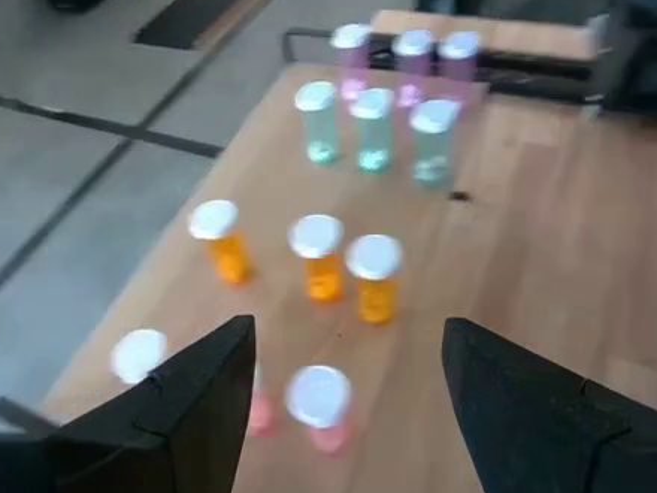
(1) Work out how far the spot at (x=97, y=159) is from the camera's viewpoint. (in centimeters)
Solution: Looks like 208.7 centimeters.
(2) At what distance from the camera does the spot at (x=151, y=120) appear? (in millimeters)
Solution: Approximately 2213 millimeters.
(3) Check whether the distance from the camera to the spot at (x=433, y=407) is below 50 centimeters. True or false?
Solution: true
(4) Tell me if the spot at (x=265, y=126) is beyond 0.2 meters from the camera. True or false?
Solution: true
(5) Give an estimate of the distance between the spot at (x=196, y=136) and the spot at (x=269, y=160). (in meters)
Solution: Best guess: 1.810 meters.
